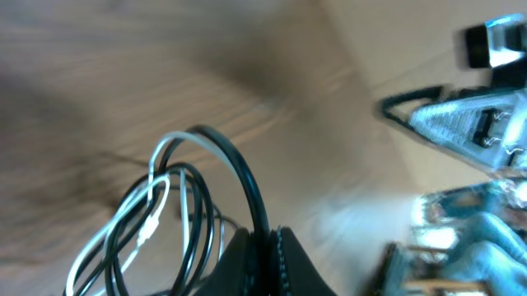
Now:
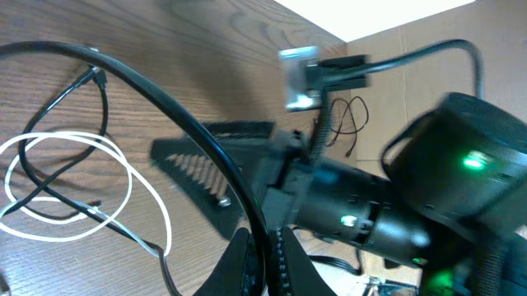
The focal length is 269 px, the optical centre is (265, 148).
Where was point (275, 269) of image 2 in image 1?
on the gripper
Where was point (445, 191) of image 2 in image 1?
moved
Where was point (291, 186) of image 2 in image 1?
moved
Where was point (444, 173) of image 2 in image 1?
moved
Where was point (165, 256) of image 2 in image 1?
hidden
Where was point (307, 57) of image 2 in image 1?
moved
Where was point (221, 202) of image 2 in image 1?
moved
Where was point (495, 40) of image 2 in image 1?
out of view
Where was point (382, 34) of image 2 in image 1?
out of view
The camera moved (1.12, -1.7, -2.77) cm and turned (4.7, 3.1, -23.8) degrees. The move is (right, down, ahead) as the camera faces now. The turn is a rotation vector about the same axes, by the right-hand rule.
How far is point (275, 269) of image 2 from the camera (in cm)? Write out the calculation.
In image 1: it moves with the camera, so can't triangulate
Estimated depth ≈ 7.6 cm
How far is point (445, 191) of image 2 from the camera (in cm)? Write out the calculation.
In image 1: it moved, so can't triangulate
Estimated depth ≈ 14.0 cm
